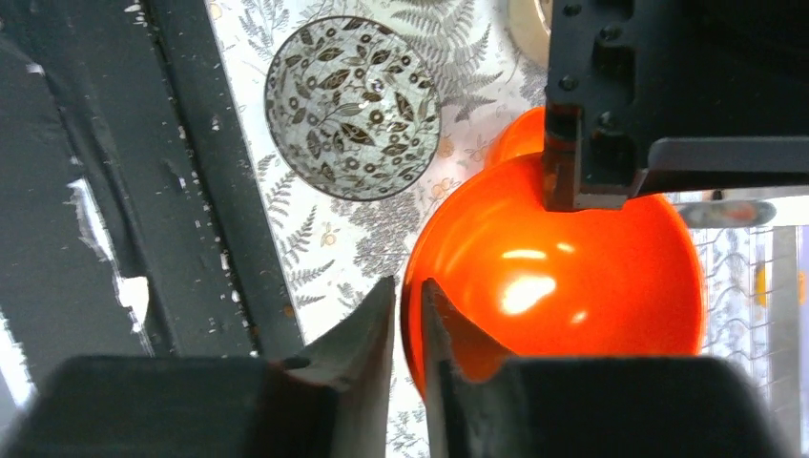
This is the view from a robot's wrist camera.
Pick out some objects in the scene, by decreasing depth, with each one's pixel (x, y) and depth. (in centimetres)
metal wire dish rack: [751, 284], 50.1 cm
floral patterned coaster: [352, 110], 30.8 cm

